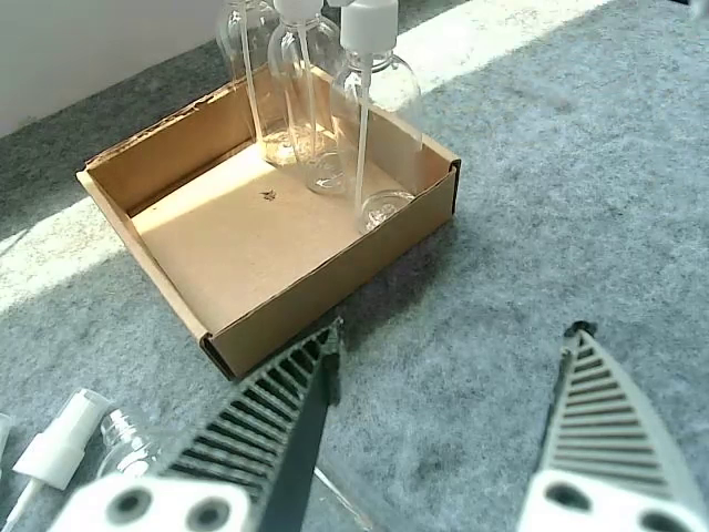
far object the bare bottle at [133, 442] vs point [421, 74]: point [421, 74]
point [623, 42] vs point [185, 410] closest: point [185, 410]
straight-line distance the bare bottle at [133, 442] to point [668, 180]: 306 millimetres
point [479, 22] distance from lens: 395 millimetres
